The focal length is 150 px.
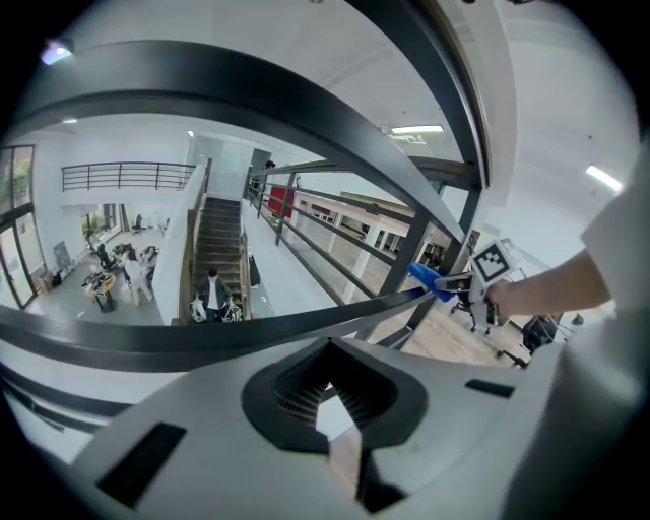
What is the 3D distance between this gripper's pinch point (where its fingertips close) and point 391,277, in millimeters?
553

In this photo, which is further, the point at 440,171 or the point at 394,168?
the point at 440,171

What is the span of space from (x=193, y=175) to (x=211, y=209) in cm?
143.1

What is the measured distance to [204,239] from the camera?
357.6 centimetres

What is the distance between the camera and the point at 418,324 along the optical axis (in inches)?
19.89

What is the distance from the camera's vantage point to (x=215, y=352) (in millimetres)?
168

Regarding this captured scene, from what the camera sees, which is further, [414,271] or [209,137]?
[209,137]

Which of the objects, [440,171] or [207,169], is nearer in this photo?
[440,171]

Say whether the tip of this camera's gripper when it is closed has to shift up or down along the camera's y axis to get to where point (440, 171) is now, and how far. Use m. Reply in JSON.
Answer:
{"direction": "up", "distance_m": 0.354}

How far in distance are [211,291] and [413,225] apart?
10.300 ft

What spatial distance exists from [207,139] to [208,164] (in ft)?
7.26

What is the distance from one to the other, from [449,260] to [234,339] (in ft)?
2.00

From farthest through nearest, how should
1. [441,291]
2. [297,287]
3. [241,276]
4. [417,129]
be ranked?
[241,276], [417,129], [297,287], [441,291]

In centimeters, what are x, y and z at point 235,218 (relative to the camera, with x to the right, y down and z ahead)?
(-295.5, -134.2, 439.2)

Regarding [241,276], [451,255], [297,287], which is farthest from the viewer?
[241,276]

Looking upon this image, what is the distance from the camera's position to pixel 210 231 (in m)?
3.77

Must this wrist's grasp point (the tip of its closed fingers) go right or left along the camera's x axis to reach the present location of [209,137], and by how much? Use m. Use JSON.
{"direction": "left", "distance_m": 4.818}

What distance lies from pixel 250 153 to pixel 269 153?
0.90 m

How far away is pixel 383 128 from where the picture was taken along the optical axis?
2857mm

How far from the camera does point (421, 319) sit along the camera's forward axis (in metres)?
0.50

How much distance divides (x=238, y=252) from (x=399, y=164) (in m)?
4.63

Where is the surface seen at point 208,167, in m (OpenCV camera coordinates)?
(-3.825, -3.022, 3.755)

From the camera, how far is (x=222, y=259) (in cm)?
364.9

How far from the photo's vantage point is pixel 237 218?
444.7 centimetres

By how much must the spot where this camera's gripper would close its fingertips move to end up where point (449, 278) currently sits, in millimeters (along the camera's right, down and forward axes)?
(266, -13, 183)

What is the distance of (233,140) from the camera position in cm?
482.9

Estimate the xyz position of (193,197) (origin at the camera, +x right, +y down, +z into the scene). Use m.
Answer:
(-3.354, -1.585, 2.960)
